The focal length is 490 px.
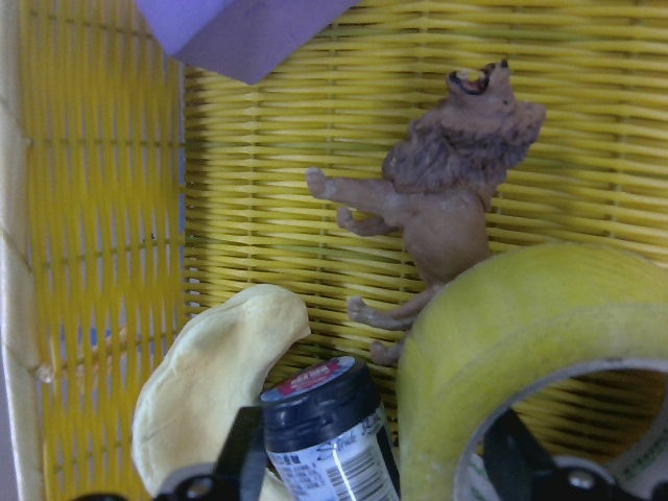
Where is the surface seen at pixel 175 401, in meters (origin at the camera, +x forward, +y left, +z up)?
(0.185, 0.061, -0.057)

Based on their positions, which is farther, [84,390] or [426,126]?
[84,390]

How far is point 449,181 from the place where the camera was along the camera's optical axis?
16.0 cm

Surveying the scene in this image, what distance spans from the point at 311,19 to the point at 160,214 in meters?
0.11

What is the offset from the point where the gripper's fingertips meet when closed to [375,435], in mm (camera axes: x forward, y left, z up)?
(18, -3, -10)

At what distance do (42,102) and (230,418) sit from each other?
139 mm

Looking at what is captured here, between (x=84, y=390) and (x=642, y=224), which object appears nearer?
(x=642, y=224)

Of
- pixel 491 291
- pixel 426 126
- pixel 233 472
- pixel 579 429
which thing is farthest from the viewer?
pixel 579 429

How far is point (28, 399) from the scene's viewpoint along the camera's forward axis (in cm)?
18.9

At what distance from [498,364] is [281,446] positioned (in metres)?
0.09

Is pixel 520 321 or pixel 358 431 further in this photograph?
pixel 358 431

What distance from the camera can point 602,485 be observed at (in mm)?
104

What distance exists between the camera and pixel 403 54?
18.4 cm

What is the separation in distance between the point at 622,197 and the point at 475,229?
53 mm

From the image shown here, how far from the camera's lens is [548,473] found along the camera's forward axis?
112mm

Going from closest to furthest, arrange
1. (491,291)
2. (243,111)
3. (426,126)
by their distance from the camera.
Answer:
(491,291), (426,126), (243,111)

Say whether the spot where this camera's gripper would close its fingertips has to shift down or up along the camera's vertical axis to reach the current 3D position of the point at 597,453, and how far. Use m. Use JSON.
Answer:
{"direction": "down", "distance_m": 0.019}

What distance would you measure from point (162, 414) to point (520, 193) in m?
0.16

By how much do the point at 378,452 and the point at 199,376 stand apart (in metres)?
0.07

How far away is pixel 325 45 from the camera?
19.2 cm

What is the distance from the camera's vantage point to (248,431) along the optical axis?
13.4 centimetres

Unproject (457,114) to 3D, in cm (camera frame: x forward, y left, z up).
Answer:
(15.5, -3.9, 4.4)

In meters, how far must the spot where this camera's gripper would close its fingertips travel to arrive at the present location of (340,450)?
0.02

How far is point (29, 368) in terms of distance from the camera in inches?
7.39

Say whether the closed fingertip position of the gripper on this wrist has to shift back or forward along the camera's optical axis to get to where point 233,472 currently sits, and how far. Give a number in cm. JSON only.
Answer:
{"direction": "back", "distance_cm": 4.6}

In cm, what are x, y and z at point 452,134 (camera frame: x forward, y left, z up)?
(15.6, -3.7, 3.7)

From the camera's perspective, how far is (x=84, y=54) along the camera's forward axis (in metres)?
0.19
